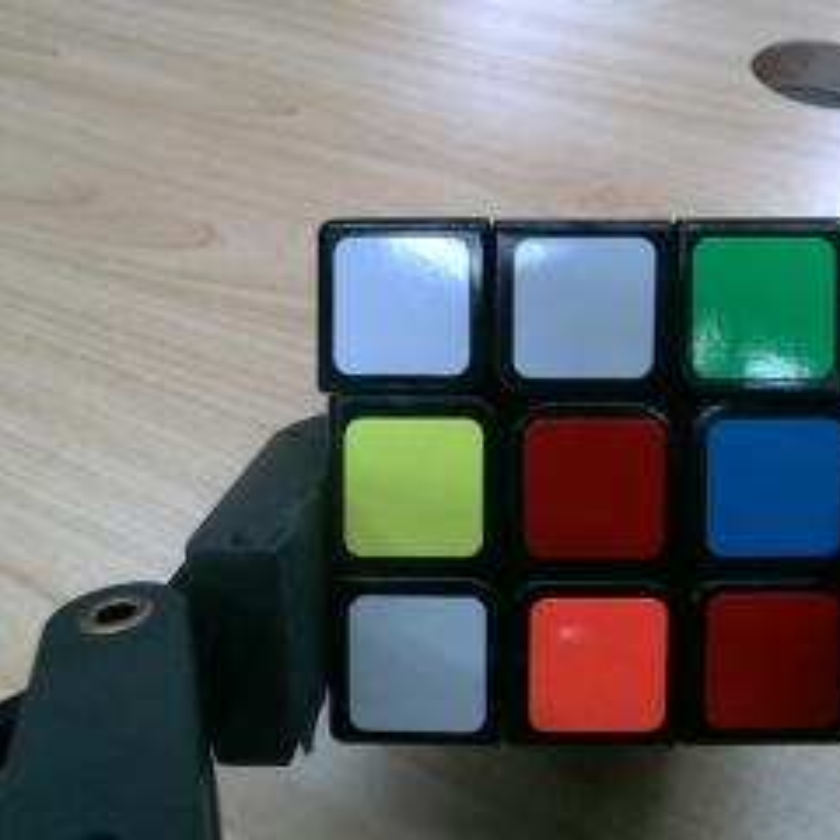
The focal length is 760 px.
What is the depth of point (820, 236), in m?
0.079
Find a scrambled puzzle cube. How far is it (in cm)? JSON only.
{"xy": [586, 477], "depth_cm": 8.0}
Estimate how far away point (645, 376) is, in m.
0.081
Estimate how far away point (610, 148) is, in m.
0.231
